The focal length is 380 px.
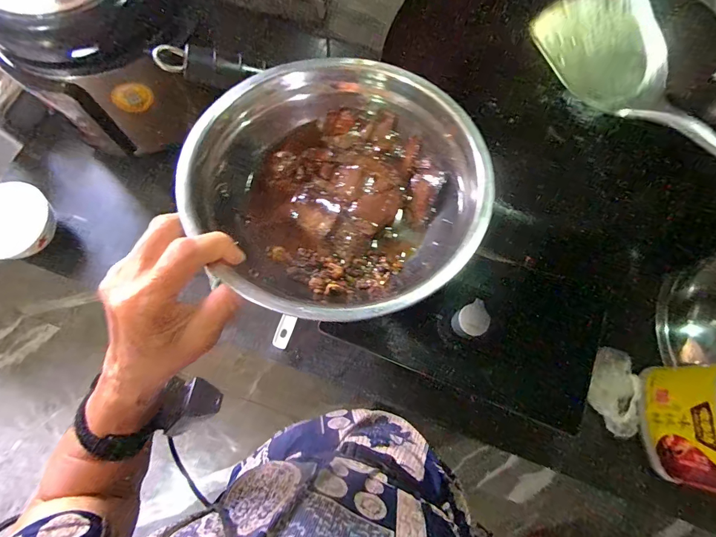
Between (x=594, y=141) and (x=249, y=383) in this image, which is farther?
(x=249, y=383)

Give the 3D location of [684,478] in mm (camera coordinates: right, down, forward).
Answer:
(412, 264, 483)

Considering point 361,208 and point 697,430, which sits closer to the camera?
point 361,208

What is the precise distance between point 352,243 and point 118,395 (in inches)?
7.64

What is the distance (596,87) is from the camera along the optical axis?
26.5cm

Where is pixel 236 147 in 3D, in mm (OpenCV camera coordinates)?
(-93, -93, 294)

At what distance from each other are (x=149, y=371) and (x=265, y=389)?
107.7 cm

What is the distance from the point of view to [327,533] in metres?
0.254

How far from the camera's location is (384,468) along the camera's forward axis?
1.264 feet

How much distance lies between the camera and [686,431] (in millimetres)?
470

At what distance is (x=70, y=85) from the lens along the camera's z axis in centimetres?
48.1

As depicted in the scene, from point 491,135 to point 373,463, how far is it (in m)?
0.439

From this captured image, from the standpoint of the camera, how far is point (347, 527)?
10.53 inches

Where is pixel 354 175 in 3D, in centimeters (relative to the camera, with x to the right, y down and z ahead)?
(-0.3, -7.2, 29.7)

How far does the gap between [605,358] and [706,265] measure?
23.6 centimetres

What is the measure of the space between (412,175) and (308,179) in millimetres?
84

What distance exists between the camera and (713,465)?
17.36 inches

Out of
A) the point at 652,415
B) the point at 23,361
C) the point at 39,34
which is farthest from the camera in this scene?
the point at 23,361

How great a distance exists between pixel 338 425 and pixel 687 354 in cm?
56.1

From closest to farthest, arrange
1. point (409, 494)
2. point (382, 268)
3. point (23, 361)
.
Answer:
point (382, 268) < point (409, 494) < point (23, 361)

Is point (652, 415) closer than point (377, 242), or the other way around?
point (377, 242)

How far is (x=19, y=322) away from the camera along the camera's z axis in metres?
1.442

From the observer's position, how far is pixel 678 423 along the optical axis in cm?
48.1
